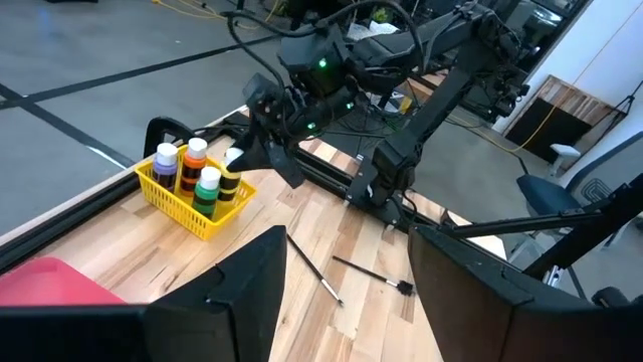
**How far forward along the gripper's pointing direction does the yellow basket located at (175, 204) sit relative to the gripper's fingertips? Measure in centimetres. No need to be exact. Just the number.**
33

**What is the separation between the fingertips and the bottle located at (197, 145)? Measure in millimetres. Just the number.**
444

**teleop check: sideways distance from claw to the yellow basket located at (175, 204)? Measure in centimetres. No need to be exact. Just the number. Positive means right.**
-23

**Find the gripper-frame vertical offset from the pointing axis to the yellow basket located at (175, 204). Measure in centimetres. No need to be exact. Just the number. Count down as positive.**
13

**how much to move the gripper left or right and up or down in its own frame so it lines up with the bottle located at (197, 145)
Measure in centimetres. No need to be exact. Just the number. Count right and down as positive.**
[-20, 6]

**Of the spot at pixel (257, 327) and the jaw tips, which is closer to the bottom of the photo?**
the spot at pixel (257, 327)

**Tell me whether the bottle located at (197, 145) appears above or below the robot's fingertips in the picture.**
above

